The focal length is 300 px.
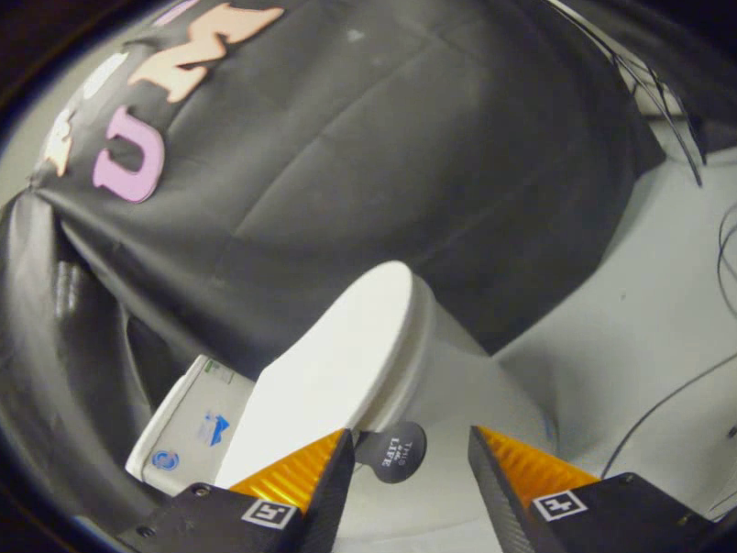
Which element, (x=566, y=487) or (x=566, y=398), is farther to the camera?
(x=566, y=398)

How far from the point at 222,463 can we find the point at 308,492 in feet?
1.26

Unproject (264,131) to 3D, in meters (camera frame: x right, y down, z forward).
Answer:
(-0.198, -0.300, 0.447)

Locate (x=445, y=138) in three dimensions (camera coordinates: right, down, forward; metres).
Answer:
(0.109, -0.252, 0.403)

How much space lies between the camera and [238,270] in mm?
593

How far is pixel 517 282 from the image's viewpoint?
0.48m

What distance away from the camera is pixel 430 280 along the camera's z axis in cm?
51.4

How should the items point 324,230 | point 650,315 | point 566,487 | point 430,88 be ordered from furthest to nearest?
point 324,230 > point 430,88 > point 650,315 > point 566,487

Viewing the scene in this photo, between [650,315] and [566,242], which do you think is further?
[566,242]

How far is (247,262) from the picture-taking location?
57.7cm

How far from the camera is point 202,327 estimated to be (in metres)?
0.66

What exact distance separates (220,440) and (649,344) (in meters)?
0.64

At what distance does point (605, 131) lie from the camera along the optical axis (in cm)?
33.0

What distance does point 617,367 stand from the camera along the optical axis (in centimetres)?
26.6

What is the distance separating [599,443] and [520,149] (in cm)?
49.5

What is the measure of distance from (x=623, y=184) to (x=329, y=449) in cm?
63.5

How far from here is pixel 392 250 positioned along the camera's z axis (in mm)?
506
